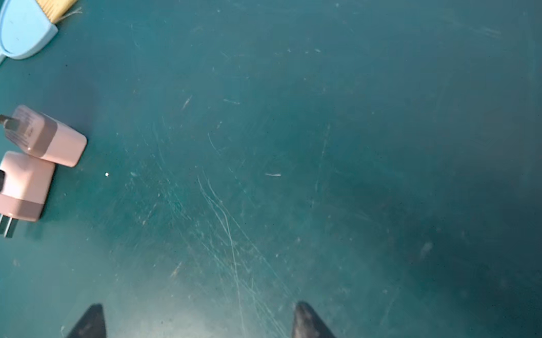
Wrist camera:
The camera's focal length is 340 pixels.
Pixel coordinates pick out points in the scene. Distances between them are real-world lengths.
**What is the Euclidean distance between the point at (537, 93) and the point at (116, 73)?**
10.1 inches

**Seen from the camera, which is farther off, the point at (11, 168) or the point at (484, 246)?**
The point at (11, 168)

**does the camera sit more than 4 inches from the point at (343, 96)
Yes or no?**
Yes

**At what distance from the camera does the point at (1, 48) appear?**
12.4 inches

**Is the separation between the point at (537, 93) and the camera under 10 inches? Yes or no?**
Yes

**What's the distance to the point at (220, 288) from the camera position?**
7.7 inches

